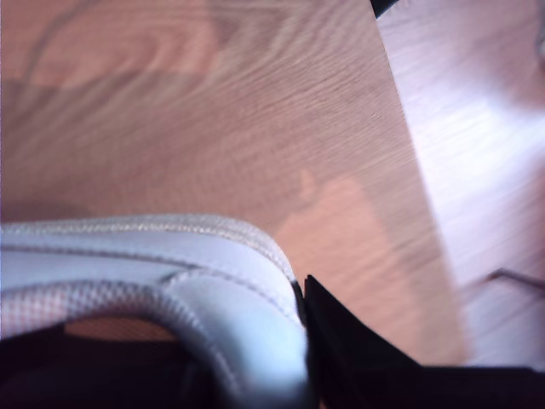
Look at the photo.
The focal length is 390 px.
Tell me the distance between pixel (181, 345) and pixel (394, 154). Answer in centimeters. A rough figure will do. Answer in JSON.
Answer: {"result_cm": 22}
Taking pixel (181, 345) as the reference, how far behind it is pixel (14, 195) in depth? Answer in centimeters. A rough figure will do. Answer in JSON.
Answer: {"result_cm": 12}
Calculate the distance from pixel (192, 86) to pixel (216, 386). Answer in centimeters. A rough figure will do. Answer in JSON.
Answer: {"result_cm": 19}
Report the depth value at pixel (133, 22). Answer in centimeters. A rough figure will do. Answer in JSON.
Answer: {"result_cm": 21}
